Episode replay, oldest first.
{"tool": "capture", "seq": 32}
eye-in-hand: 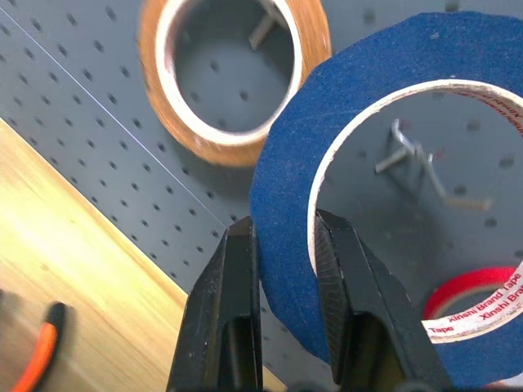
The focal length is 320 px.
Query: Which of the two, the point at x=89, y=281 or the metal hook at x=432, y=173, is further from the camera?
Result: The point at x=89, y=281
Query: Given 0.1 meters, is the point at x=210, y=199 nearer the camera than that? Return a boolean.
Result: False
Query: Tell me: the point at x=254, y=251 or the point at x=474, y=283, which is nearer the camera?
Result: The point at x=254, y=251
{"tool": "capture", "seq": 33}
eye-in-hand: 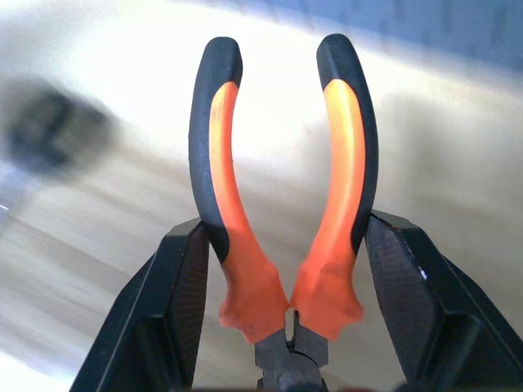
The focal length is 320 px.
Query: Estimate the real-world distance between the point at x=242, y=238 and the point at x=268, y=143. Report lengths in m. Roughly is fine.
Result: 0.10 meters
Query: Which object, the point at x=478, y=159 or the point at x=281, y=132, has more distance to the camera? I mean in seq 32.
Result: The point at x=478, y=159
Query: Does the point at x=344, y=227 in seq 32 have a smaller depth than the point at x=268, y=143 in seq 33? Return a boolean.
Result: True
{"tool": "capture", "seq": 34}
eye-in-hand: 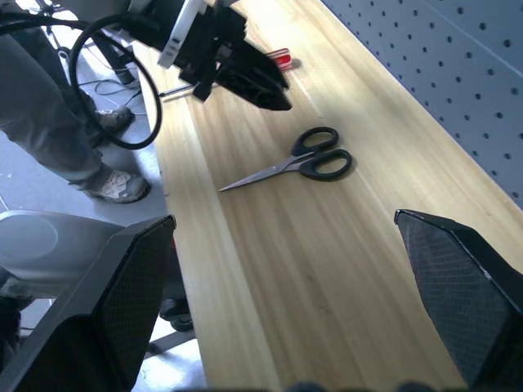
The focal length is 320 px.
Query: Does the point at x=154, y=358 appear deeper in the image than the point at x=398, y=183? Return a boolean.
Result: True
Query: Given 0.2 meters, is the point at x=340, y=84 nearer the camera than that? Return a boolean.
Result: False
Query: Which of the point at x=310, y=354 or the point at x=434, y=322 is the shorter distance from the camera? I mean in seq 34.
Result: The point at x=434, y=322
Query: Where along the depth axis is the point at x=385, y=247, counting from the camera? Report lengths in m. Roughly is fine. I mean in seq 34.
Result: 0.27 meters
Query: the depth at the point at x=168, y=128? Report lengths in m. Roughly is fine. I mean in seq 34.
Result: 0.39 meters
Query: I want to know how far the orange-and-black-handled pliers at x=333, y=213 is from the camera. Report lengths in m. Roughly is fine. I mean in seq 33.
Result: 0.09 meters
